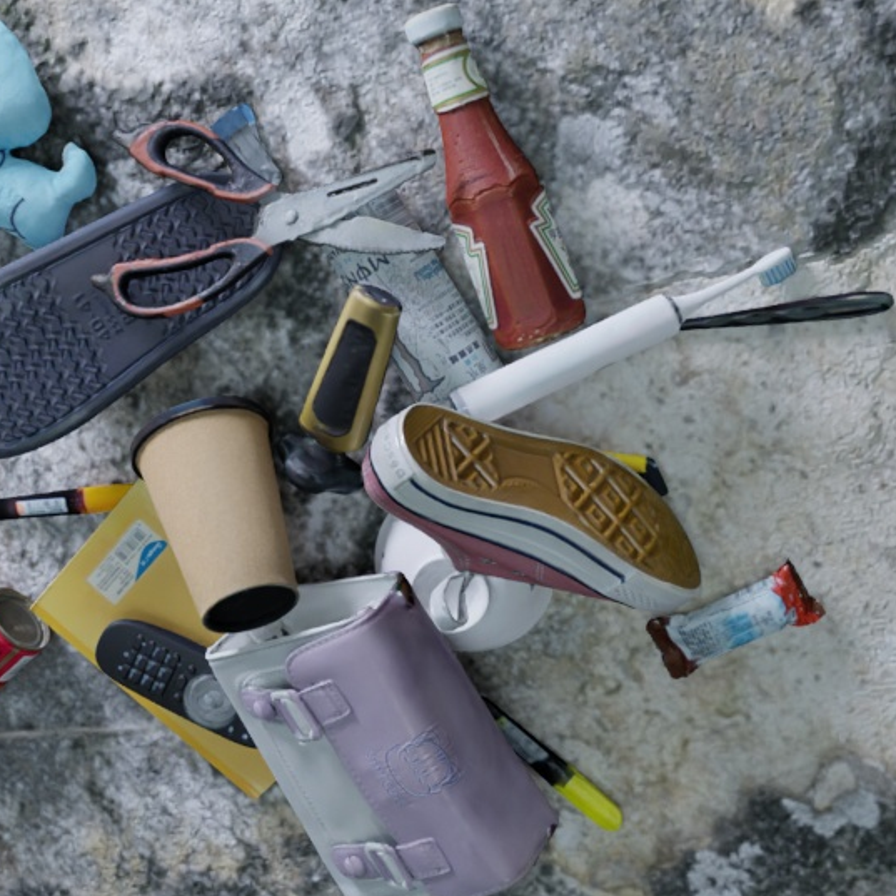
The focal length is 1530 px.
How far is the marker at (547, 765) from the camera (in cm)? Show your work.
Edges: (486, 703), (623, 823)
Real span across the line of sight ≈ 11.9 cm
Span in pixels = √((623 - 486)² + (823 - 703)²) = 182 px
Depth = focal length · real span / span in pixels = 1530 · 11.9 / 182 = 100.0 cm
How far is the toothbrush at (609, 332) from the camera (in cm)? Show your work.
Edges: (459, 411), (793, 253)
Real span across the line of sight ≈ 21.7 cm
Span in pixels = √((793 - 459)² + (411 - 253)²) = 369 px
Depth = focal length · real span / span in pixels = 1530 · 21.7 / 369 = 90.0 cm
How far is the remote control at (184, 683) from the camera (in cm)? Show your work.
Edges: (97, 664), (253, 742)
Real span across the line of sight ≈ 11.6 cm
Span in pixels = √((253 - 97)² + (742 - 664)²) = 174 px
Depth = focal length · real span / span in pixels = 1530 · 11.6 / 174 = 102.0 cm
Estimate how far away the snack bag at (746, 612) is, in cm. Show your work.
Edges: (659, 652), (807, 589)
Real span across the line of sight ≈ 10.0 cm
Span in pixels = √((807 - 659)² + (652 - 589)²) = 161 px
Depth = focal length · real span / span in pixels = 1530 · 10.0 / 161 = 95.0 cm
